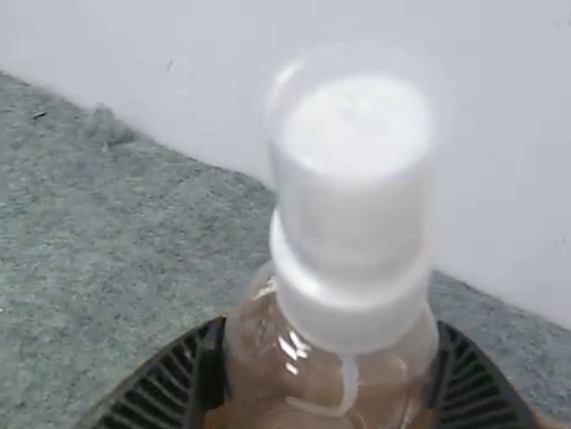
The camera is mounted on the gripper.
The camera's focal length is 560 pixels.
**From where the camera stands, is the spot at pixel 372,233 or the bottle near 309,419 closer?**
the spot at pixel 372,233

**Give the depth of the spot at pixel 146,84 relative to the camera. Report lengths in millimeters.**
approx. 337 millimeters

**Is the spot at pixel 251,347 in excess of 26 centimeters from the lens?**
no

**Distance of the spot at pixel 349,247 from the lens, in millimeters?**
approx. 87 millimeters

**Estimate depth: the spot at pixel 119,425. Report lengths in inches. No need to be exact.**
approx. 4 inches

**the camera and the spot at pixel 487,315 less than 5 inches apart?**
no

